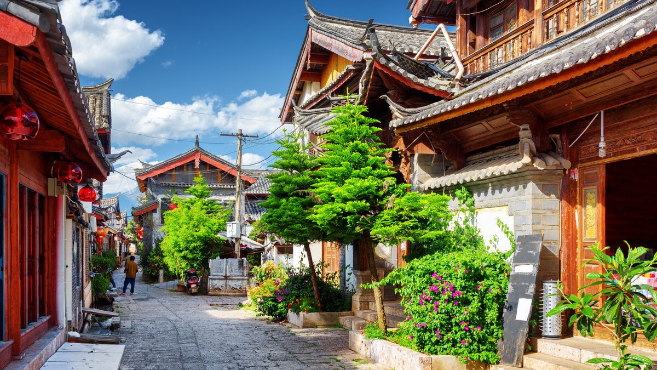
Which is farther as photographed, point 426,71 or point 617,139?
point 426,71

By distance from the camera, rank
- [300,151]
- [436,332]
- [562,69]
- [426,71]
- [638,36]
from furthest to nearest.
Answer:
[300,151]
[426,71]
[436,332]
[562,69]
[638,36]

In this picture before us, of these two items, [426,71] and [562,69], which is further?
[426,71]

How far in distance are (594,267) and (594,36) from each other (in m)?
3.21

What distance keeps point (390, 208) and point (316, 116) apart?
279 inches

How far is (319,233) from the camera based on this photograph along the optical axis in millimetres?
11758

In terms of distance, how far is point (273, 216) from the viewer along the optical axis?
12.5 m

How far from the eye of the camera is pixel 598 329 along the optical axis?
283 inches

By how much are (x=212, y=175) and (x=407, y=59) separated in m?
27.5

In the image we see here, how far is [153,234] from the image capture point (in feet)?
116

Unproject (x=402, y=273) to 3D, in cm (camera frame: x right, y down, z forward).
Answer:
(113, 135, 841)

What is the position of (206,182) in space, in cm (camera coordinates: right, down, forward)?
(-797, -14, 3600)

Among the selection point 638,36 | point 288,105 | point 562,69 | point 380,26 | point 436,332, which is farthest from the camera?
point 288,105

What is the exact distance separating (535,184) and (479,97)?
1.49 m

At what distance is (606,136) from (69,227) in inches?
353

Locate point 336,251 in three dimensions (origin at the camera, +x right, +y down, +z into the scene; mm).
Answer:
(232, 1932, 16125)

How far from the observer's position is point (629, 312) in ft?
17.0

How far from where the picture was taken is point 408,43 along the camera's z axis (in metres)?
16.1

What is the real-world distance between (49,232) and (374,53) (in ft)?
20.4

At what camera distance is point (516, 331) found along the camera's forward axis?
712cm

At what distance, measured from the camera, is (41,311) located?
27.9 feet

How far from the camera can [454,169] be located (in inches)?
397

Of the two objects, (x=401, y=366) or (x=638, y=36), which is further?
(x=401, y=366)
